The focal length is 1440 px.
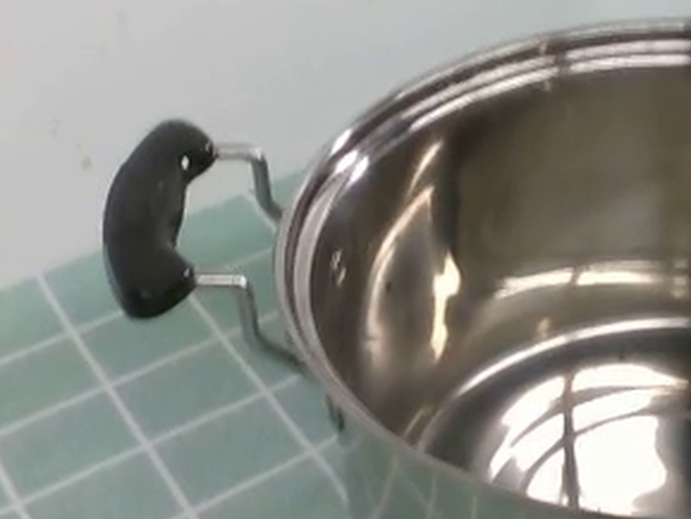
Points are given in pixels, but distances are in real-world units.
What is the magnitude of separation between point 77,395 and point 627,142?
0.24 m

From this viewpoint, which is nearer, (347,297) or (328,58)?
(347,297)

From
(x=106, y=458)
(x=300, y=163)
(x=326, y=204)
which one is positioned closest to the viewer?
(x=326, y=204)

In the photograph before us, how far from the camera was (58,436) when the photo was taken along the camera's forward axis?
0.58 meters

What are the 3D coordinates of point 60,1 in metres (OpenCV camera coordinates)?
(-0.113, -0.103, 0.586)

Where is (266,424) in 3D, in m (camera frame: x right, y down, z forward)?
(-0.030, 0.064, 0.563)

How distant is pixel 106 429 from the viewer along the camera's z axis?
577mm

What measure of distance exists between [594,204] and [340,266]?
0.371 ft

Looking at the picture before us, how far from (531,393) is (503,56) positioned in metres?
0.13

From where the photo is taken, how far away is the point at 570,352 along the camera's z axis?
535 mm

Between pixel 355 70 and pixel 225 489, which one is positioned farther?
pixel 355 70

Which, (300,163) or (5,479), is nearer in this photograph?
(5,479)

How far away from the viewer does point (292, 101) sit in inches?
26.18

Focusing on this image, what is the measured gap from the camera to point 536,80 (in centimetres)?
49.5

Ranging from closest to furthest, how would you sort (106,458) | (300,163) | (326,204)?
(326,204) → (106,458) → (300,163)

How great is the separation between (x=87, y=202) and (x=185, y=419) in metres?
0.12

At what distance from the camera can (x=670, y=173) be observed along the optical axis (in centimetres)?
51.0

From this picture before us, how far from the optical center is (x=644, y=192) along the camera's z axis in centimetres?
51.5

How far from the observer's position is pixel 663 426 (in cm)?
51.3

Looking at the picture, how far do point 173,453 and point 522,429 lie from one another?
13.5 cm

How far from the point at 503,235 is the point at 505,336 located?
0.130 feet

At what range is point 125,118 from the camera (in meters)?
0.63

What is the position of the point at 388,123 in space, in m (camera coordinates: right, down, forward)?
(0.014, -0.046, 0.481)
